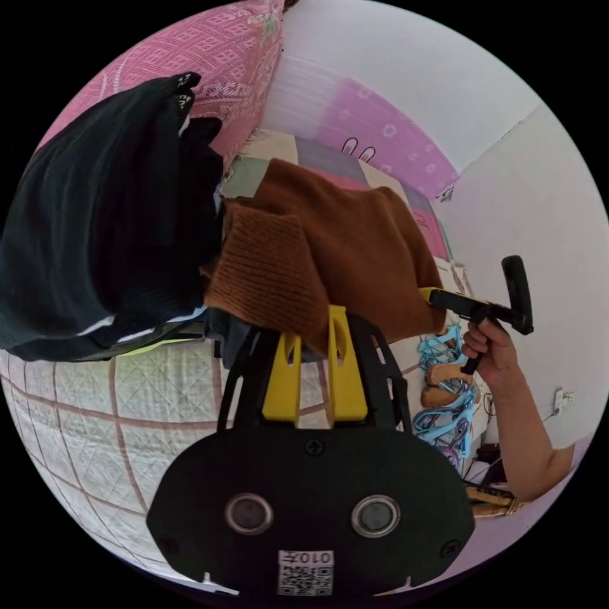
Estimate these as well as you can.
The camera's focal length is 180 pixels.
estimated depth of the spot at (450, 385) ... 0.516m
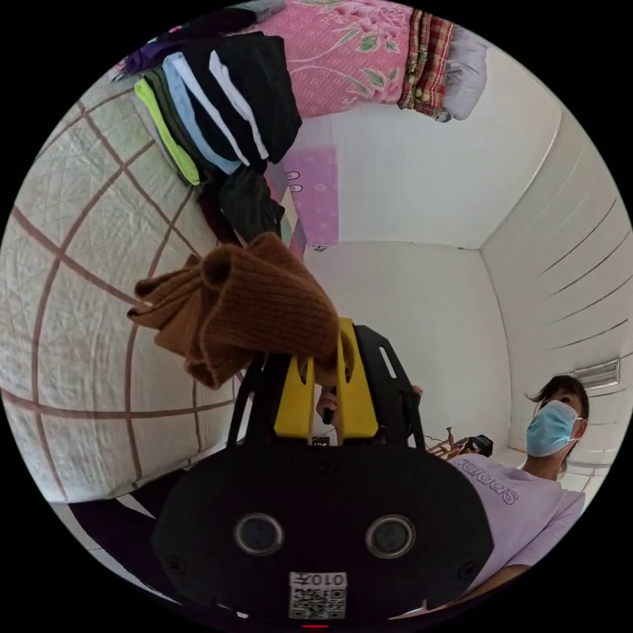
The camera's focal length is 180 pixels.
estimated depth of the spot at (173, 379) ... 0.408m
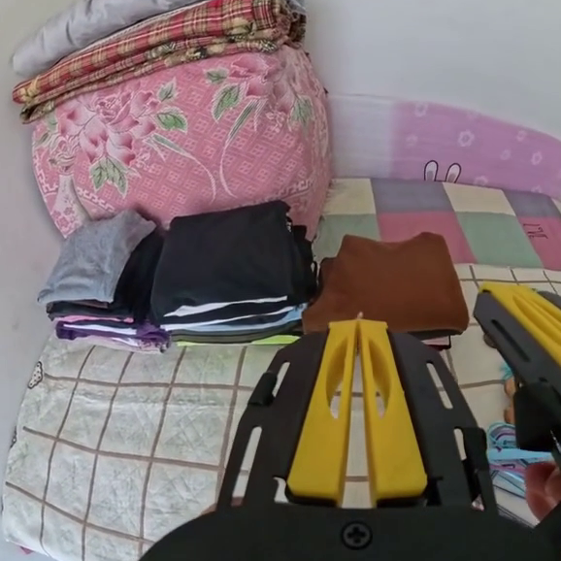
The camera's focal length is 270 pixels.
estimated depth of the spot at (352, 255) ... 0.755m
